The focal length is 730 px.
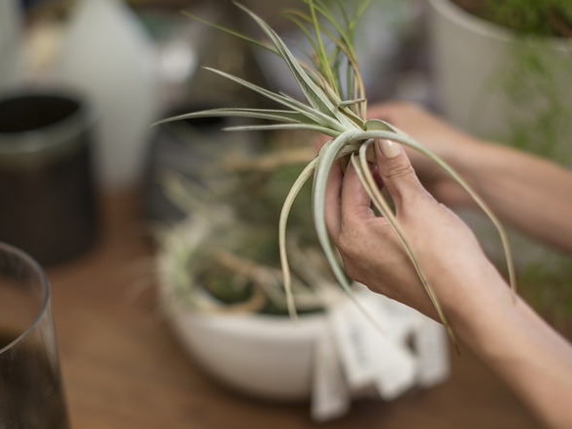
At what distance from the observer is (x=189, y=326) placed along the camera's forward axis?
54 cm

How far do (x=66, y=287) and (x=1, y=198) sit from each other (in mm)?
99

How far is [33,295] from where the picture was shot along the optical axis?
1.19 ft

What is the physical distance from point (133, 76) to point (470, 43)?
353 mm

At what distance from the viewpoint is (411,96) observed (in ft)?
2.98

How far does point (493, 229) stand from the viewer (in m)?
0.65

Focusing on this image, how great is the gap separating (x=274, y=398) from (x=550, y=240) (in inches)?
9.1

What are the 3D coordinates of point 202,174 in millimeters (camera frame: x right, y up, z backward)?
(-79, 37, -683)

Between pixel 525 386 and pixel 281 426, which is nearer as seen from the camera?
pixel 525 386

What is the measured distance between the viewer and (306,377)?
53 centimetres

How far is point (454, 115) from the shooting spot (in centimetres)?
67

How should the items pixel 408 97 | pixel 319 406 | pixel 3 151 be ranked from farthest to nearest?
pixel 408 97
pixel 3 151
pixel 319 406

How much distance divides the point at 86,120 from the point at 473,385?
410 millimetres

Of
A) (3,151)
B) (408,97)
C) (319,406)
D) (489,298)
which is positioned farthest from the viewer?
(408,97)

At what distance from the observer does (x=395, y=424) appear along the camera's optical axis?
543 millimetres

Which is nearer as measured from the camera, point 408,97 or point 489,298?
point 489,298

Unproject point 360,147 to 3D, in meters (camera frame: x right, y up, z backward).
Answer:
(0.03, 0.03, -0.28)

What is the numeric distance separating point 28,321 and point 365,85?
0.60m

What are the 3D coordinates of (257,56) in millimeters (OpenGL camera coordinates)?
(-33, 179, -821)

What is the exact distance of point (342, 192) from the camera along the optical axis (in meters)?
0.30

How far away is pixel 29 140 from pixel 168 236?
153 millimetres

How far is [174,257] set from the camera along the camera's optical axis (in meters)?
0.58

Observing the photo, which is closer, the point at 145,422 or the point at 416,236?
the point at 416,236
